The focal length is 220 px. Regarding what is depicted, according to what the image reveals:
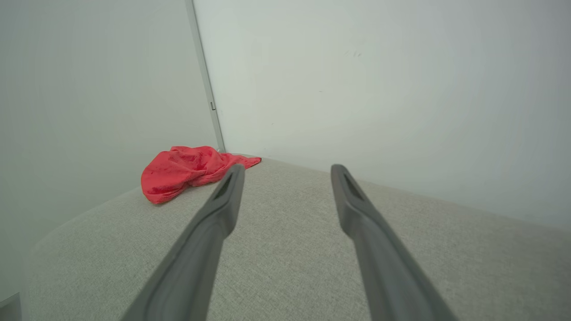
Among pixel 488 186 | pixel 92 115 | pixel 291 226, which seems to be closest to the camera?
pixel 291 226

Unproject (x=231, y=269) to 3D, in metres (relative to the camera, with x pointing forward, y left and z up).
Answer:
(0.270, 0.067, -0.138)

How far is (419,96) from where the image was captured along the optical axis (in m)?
0.502

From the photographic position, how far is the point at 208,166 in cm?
48.9

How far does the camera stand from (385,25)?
496mm

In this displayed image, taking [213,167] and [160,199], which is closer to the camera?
[160,199]

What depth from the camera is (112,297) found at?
0.840 ft

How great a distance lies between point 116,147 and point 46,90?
0.238m

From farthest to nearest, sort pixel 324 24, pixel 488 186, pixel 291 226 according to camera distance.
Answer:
pixel 324 24
pixel 488 186
pixel 291 226

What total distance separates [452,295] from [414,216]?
0.441 ft

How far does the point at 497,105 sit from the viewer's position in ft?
1.382

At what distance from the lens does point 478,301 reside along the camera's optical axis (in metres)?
0.204

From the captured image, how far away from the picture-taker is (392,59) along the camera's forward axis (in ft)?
1.671

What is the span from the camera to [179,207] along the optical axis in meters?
0.405

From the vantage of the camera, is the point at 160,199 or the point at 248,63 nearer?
the point at 160,199

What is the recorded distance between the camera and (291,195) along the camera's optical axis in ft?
1.357

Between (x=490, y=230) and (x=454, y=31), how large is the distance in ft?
1.263

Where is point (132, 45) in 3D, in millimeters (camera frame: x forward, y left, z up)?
(698, 504, 375)

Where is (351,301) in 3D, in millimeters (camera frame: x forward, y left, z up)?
(218, -67, -145)

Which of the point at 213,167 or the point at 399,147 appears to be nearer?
the point at 213,167

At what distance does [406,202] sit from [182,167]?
17.26 inches

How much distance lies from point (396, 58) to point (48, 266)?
77.3 centimetres

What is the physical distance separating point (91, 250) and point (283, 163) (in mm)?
427
